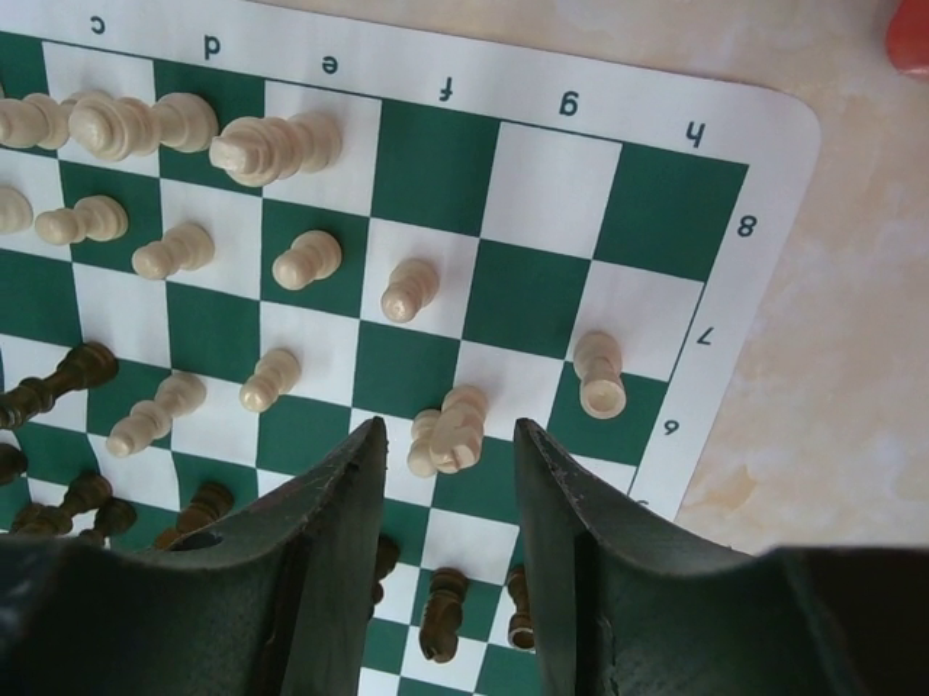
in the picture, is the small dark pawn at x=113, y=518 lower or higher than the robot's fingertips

Lower.

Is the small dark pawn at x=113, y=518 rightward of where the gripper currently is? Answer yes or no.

No.

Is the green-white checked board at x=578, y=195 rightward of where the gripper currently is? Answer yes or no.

Yes.

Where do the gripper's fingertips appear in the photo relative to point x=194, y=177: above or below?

Below.

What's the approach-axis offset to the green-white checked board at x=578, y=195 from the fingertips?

Roughly 7.1 centimetres.

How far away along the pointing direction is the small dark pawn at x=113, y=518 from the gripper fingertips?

Roughly 2.4 centimetres.

